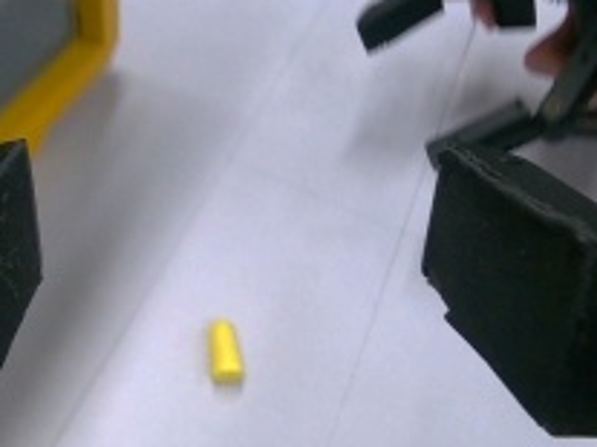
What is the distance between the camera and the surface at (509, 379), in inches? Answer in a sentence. The surface at (509, 379) has a depth from the camera of 3.8 inches.
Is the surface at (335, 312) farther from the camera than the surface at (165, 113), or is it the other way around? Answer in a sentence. Depth comparison of the surface at (335, 312) and the surface at (165, 113): the farther is the surface at (165, 113).
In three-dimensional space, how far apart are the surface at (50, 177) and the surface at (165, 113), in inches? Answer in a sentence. The surface at (50, 177) and the surface at (165, 113) sit about 2.9 inches from each other.
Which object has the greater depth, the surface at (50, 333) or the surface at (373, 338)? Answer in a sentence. Of the two, the surface at (50, 333) and the surface at (373, 338), the farther is the surface at (373, 338).
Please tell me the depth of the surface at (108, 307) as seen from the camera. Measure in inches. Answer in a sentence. The estimated depth of the surface at (108, 307) from the camera is 9.8 inches.
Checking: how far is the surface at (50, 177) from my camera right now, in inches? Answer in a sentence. The distance from the camera to the surface at (50, 177) comes out to 11.1 inches.
